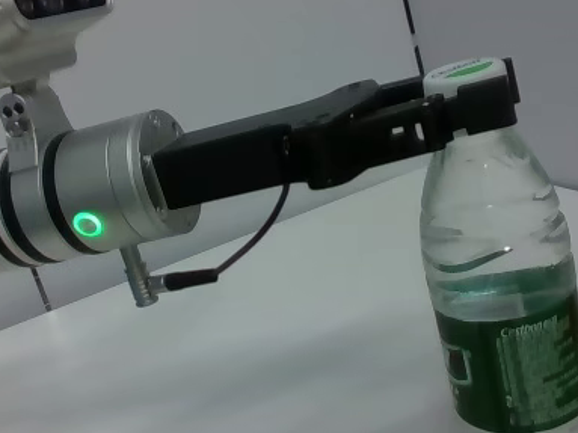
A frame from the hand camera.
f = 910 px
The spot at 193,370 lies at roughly 23.5 inches from the camera.
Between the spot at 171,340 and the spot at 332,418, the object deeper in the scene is the spot at 171,340.
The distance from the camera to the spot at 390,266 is 26.6 inches.
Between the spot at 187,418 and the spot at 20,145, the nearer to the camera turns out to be the spot at 20,145.
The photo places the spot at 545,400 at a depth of 14.7 inches.
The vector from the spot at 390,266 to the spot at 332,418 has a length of 8.1 inches.
